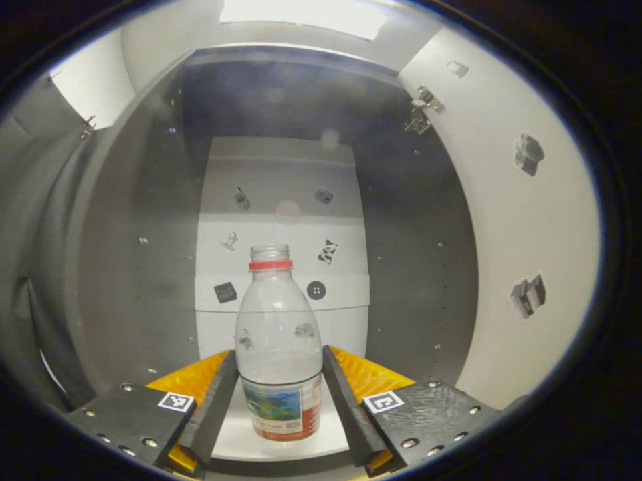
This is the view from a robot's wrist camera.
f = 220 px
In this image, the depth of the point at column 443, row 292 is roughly 25.4 cm.
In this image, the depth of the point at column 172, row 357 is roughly 19.1 cm.
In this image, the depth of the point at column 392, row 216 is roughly 38.7 cm.
